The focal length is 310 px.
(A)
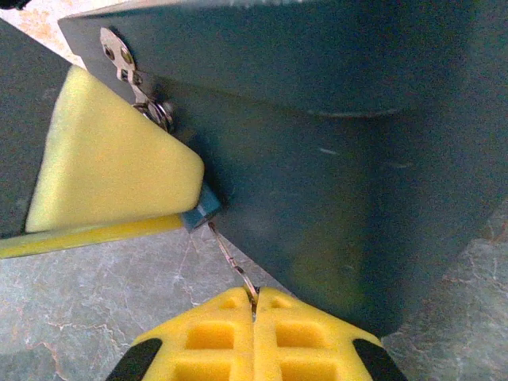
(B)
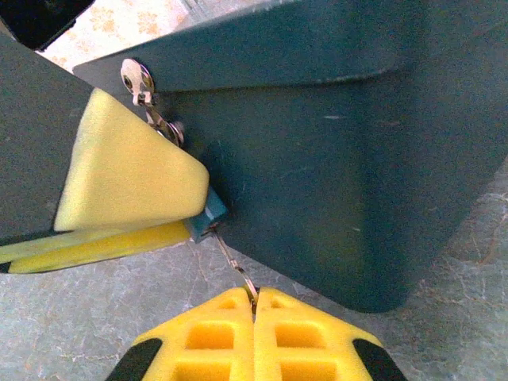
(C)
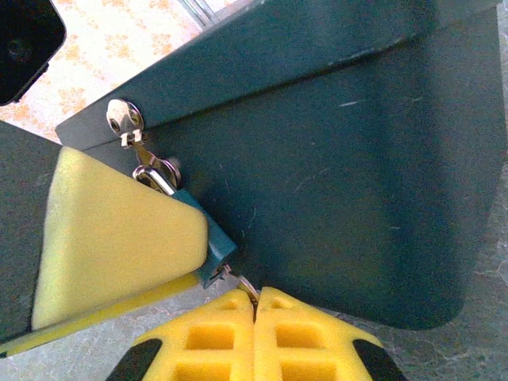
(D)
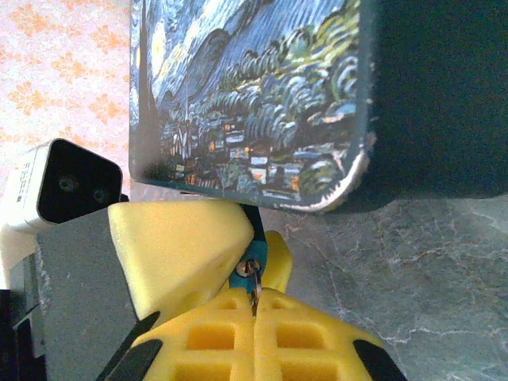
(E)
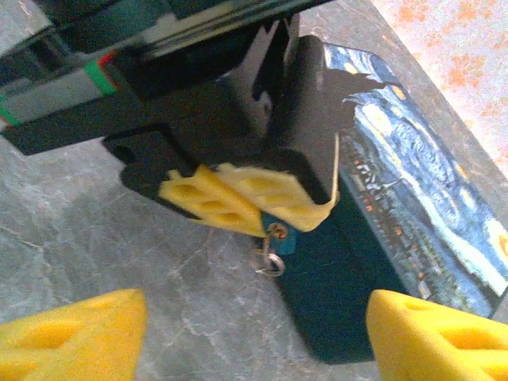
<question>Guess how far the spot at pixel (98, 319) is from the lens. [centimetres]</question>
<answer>7.2 cm</answer>
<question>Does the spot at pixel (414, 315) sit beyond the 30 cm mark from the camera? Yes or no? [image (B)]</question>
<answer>no</answer>
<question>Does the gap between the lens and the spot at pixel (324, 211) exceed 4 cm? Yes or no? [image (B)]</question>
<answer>yes</answer>
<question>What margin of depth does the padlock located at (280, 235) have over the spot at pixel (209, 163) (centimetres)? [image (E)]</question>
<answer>4.6 cm</answer>
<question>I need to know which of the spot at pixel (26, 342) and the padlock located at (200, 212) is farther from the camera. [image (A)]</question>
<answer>the spot at pixel (26, 342)</answer>
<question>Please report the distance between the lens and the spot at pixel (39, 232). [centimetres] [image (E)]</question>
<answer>14.2 cm</answer>
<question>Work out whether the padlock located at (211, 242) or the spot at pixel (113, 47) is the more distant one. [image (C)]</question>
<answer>the spot at pixel (113, 47)</answer>
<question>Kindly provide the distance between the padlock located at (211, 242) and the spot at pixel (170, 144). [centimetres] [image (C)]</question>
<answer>3.5 cm</answer>
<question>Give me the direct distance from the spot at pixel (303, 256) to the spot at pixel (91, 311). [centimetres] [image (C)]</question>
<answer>5.2 cm</answer>
